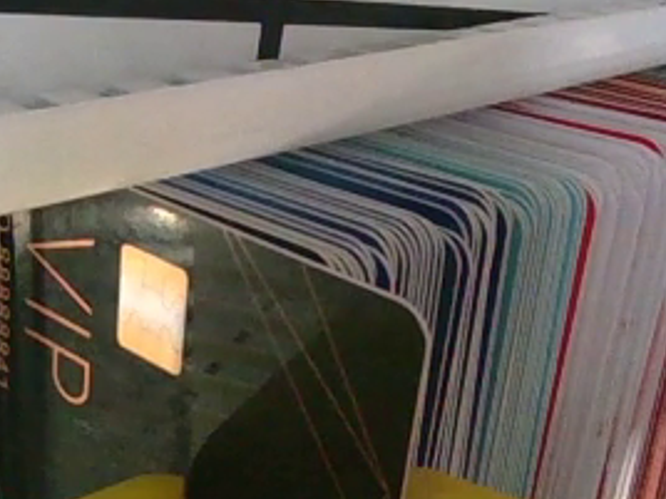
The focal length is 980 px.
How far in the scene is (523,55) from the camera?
11.2cm

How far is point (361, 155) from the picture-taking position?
9.8 centimetres

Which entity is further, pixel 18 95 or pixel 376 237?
pixel 18 95

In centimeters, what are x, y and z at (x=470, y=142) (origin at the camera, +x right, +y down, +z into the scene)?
(1.5, -1.2, 10.5)

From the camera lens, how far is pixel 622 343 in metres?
0.114

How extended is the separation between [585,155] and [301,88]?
33mm

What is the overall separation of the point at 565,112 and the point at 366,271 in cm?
4.9

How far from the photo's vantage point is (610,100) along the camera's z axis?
0.124 meters

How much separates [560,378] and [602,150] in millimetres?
25

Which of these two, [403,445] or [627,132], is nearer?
[403,445]

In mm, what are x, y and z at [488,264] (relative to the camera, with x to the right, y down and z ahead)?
(14, 1, 91)

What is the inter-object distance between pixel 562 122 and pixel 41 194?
0.207ft

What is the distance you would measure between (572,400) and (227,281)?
0.153 feet

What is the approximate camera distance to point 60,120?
7.8 centimetres

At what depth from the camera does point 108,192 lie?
85 millimetres

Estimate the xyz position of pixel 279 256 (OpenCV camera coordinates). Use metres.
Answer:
(-0.004, 0.000, 0.079)

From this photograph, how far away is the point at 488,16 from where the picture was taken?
167 mm

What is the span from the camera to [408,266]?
8.4cm

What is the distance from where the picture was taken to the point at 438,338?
0.292 ft

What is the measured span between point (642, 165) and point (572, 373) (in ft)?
0.077
